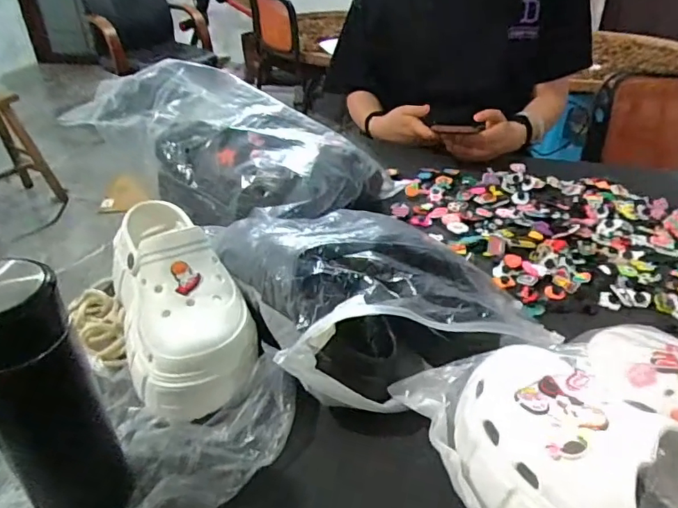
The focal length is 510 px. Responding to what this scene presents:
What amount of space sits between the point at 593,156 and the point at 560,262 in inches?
41.70

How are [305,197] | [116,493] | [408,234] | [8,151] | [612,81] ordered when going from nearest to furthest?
[116,493], [408,234], [305,197], [612,81], [8,151]

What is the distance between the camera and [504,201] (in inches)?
30.11

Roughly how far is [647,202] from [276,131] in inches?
21.89

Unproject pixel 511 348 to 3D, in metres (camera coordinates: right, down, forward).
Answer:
(0.139, 0.076, 0.409)

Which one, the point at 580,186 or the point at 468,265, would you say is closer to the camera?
the point at 468,265

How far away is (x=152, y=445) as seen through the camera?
40.5 cm

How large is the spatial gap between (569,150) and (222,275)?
133.2cm

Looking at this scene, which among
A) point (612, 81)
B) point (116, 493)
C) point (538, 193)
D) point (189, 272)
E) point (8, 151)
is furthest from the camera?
point (8, 151)

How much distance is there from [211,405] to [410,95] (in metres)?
0.880

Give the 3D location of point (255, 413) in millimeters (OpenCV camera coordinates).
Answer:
(-69, 131, 425)

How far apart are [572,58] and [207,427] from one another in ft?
3.348

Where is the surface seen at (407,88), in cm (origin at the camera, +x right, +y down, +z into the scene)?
(15.0, -36.2, 112.3)

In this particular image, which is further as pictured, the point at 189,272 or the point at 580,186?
the point at 580,186

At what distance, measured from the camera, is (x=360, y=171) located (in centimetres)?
70.2

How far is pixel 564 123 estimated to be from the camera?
58.25 inches

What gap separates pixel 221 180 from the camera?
0.654 meters

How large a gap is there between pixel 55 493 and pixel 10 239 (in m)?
2.144

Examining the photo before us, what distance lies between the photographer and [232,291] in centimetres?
46.6

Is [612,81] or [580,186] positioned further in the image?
[612,81]

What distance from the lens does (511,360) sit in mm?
394

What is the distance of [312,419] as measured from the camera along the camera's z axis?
43.6 cm

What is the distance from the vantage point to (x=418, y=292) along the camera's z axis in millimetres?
444
